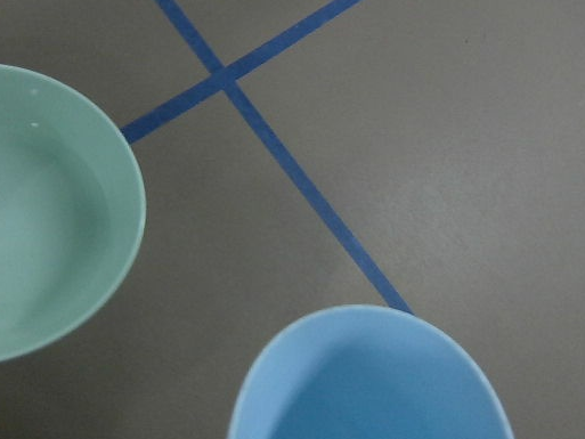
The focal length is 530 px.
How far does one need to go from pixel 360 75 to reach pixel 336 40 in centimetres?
2.8

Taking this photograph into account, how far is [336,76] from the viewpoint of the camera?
33.6 cm

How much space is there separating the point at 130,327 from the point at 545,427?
0.878ft

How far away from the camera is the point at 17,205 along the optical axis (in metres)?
0.249

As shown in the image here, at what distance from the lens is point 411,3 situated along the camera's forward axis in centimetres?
37.4

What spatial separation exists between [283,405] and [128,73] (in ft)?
0.663

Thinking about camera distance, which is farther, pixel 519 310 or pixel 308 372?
pixel 519 310

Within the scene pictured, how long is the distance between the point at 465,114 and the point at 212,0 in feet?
0.625

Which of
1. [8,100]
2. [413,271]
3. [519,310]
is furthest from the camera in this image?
[519,310]

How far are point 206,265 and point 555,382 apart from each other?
24.8 centimetres

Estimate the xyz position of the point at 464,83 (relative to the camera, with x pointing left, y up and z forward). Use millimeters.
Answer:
(-126, 99, 377)

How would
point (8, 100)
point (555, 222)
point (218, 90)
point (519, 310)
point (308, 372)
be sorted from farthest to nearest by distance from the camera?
point (555, 222) → point (519, 310) → point (218, 90) → point (8, 100) → point (308, 372)

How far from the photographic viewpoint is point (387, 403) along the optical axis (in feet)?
0.556

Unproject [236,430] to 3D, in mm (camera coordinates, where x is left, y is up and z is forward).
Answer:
(13, -51, 130)

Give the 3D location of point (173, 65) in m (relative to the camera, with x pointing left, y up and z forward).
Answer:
(0.067, 0.087, 0.297)

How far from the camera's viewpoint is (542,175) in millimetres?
387

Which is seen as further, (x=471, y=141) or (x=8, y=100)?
(x=471, y=141)

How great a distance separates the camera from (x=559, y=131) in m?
0.404

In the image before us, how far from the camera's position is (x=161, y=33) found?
29.8 centimetres

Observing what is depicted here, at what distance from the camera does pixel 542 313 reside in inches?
14.12

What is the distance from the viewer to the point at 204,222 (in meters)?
0.284

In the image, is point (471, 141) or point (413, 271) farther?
point (471, 141)

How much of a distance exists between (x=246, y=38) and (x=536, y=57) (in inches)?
9.64
